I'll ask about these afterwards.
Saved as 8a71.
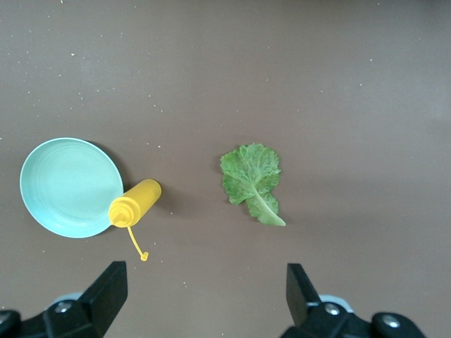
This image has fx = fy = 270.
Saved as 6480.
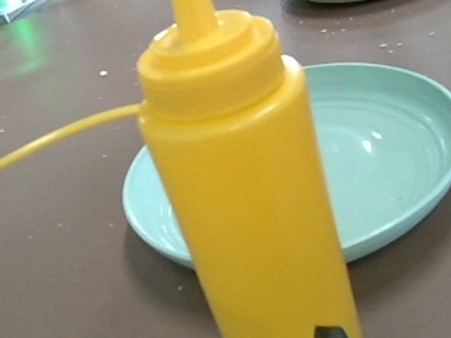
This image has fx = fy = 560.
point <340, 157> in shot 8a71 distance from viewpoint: 0.525 m
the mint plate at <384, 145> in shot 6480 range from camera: 0.338 m
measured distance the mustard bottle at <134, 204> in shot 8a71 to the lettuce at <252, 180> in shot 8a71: 0.219 m
